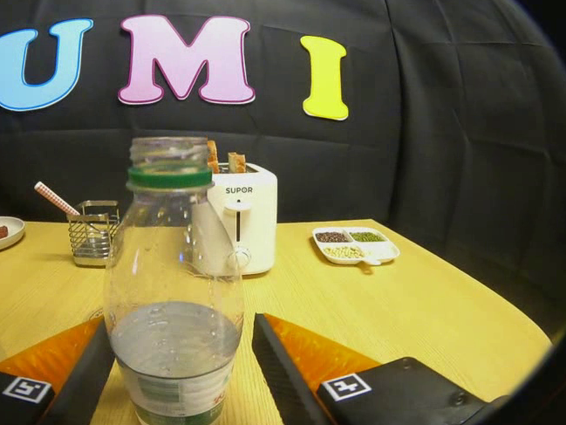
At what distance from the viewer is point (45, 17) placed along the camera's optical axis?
40.1 centimetres

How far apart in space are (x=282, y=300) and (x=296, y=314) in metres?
0.04

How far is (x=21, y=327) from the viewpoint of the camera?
196 millimetres

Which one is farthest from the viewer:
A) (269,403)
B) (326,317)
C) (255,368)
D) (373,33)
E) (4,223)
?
(373,33)

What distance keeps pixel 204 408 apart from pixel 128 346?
7.1 cm

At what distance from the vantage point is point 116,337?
0.10 m

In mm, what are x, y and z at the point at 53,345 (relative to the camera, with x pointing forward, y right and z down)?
(82, -93, 71)

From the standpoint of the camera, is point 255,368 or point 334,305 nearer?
point 255,368

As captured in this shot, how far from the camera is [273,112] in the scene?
730mm

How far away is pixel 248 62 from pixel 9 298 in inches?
31.56

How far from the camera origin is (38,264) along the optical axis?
345 millimetres

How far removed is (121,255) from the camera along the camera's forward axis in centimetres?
9.9

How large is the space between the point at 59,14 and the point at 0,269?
2.611ft

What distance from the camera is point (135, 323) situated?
0.316ft

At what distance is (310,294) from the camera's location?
0.39 meters

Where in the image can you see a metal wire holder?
[94,232]

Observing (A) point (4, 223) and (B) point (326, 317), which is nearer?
(B) point (326, 317)

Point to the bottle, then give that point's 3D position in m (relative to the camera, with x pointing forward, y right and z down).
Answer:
(173,288), at (0.099, -0.039, 0.034)

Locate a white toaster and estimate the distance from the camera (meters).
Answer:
[249, 219], 0.384 meters

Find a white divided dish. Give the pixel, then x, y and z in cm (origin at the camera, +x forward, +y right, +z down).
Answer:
[356,244], at (53.2, 14.3, 6.9)

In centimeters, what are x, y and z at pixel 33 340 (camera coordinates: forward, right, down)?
(18.6, -24.4, 16.7)
